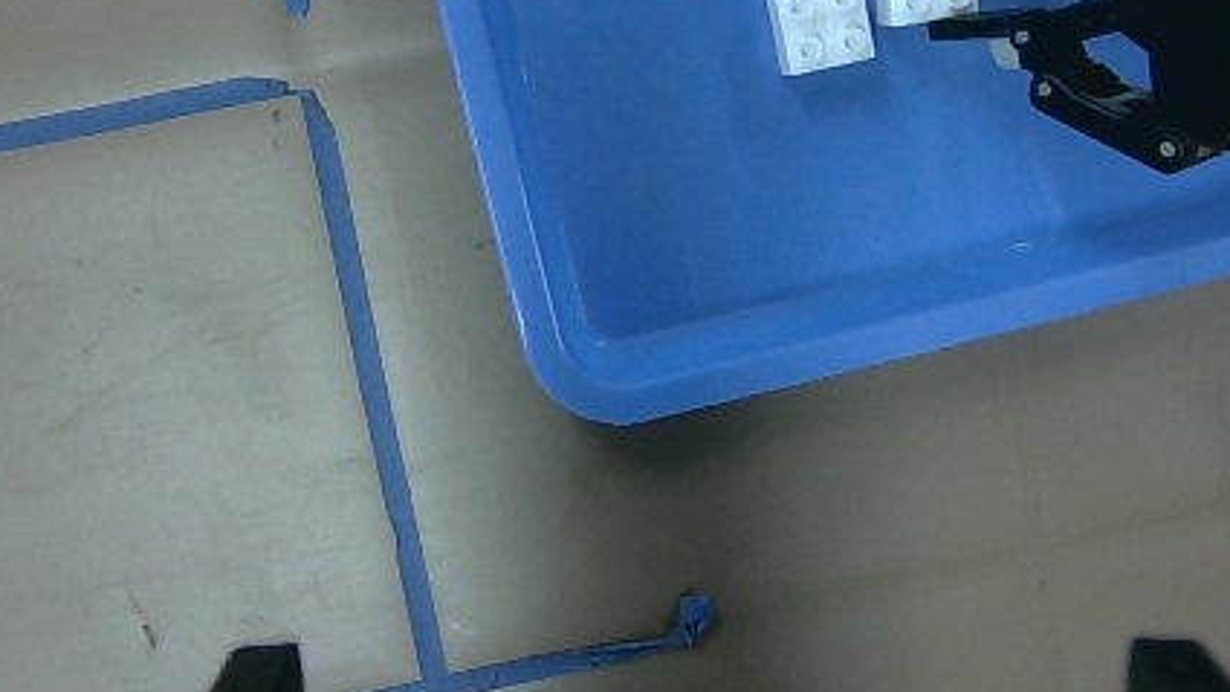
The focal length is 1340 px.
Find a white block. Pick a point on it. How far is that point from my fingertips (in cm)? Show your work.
Where the fingertips would meet: at (721, 654), depth ~ 16.0 cm
White block: at (820, 21), depth ~ 48.9 cm
Ahead = object depth - fingertip depth = 48.9 - 16.0 = 32.9 cm
Right of the fingertips ~ 6.0 cm
Down from the fingertips ~ -11.1 cm
Distance = sqrt(ahead**2 + right**2 + down**2) = sqrt(32.9**2 + 6.0**2 + (-11.1)**2) = 35.2 cm
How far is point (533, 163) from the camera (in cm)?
49.8
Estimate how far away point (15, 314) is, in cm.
49.8
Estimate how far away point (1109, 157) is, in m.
0.52
